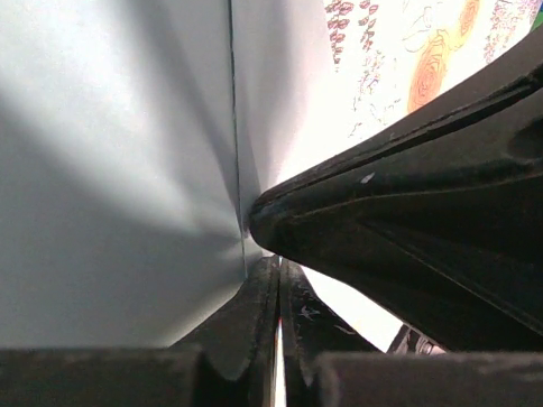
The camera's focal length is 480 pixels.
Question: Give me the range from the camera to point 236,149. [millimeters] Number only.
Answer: 114

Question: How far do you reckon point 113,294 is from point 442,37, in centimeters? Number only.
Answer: 17.4

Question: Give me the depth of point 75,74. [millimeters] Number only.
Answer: 74

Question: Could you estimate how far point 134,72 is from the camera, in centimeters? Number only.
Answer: 8.3

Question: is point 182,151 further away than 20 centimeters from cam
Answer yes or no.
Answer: No

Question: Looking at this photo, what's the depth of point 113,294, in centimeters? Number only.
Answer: 10.1

